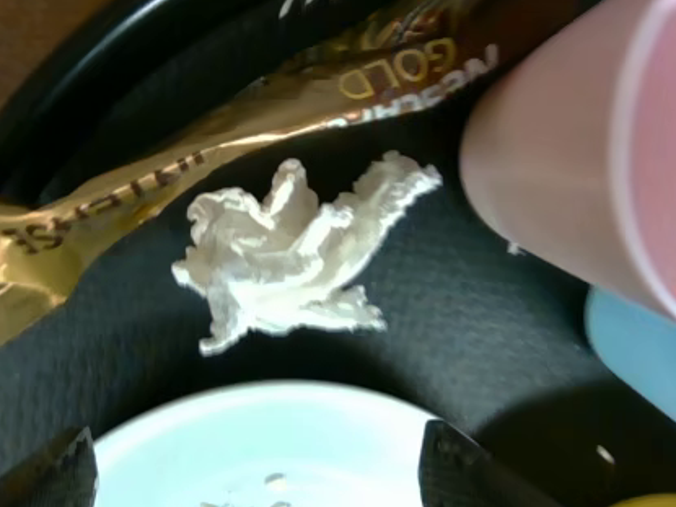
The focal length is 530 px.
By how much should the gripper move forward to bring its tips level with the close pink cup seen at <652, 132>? Close to 1.4 centimeters.
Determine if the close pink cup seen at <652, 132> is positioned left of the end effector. No
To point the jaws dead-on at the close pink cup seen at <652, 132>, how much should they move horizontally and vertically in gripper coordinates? Shift 6.3 centimeters to the right and 5.4 centimeters up.
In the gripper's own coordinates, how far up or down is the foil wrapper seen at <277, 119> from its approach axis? The up/down offset of the foil wrapper seen at <277, 119> from the tool axis, in gripper coordinates, is 4.9 centimeters up.
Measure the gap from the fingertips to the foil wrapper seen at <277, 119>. That's about 7.1 centimeters.
